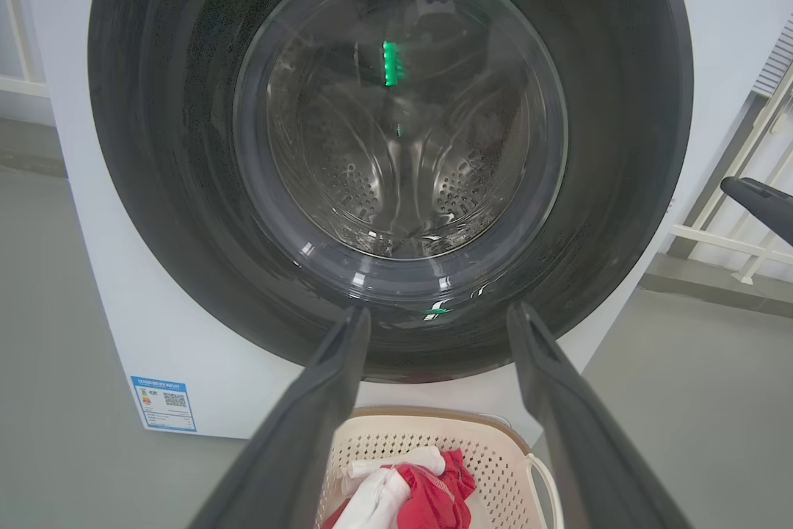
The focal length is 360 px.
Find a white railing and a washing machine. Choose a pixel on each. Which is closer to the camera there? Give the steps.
White railing: at (729, 237), depth ~ 132.6 cm
Washing machine: at (399, 129), depth ~ 34.8 cm
Depths: 34.8 < 132.6
Answer: washing machine
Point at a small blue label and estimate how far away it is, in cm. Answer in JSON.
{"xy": [161, 395], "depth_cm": 46.1}
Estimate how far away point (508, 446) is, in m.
0.492
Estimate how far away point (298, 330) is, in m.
0.379
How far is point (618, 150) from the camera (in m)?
0.302
